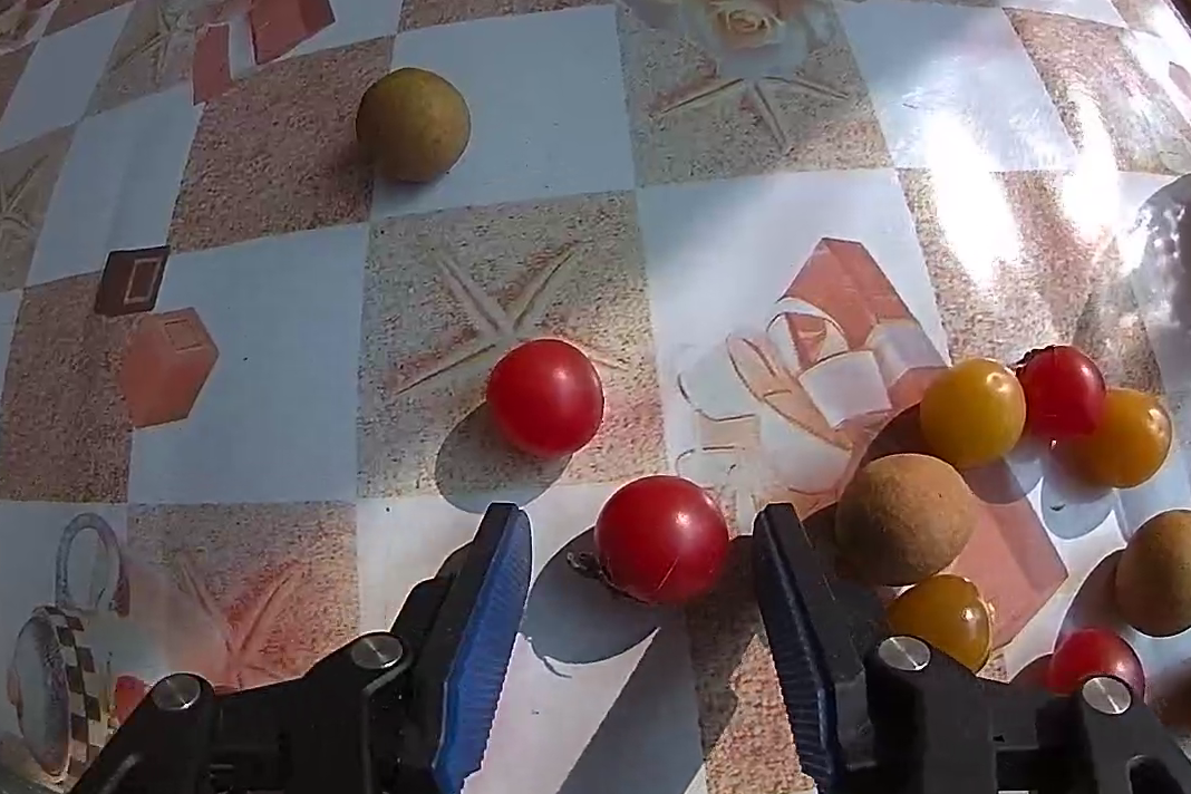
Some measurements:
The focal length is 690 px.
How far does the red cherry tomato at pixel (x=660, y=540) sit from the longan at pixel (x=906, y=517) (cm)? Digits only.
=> 4.1
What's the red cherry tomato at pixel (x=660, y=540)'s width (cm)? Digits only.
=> 2.3
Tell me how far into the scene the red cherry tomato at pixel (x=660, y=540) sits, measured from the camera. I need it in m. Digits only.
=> 0.109
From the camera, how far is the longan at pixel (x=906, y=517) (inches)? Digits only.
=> 4.2
